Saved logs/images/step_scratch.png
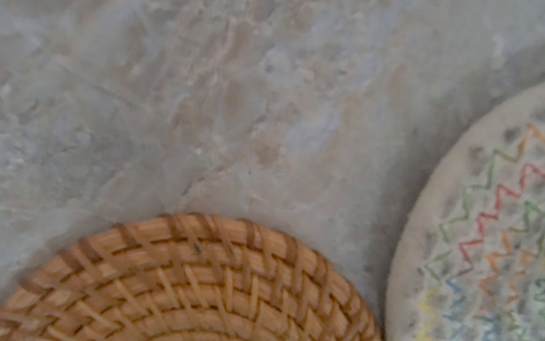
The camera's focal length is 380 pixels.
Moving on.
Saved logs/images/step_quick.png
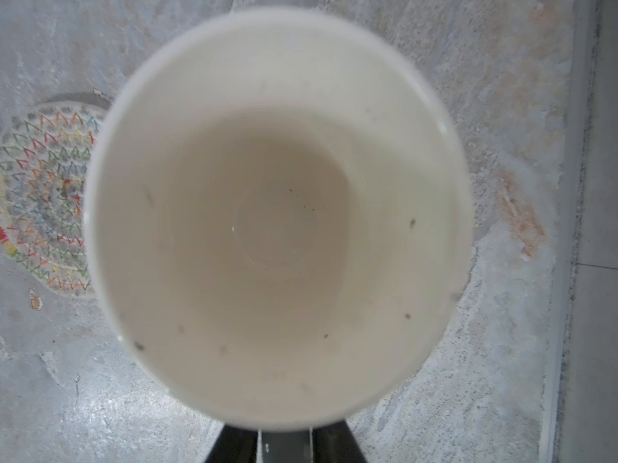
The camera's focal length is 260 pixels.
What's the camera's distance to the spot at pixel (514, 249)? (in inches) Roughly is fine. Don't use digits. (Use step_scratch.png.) Four inches.
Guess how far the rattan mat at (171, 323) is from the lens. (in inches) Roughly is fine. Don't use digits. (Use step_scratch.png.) Three inches.
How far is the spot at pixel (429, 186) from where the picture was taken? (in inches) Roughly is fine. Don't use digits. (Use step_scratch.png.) Four inches.
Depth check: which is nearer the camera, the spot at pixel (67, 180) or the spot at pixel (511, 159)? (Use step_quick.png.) The spot at pixel (67, 180).
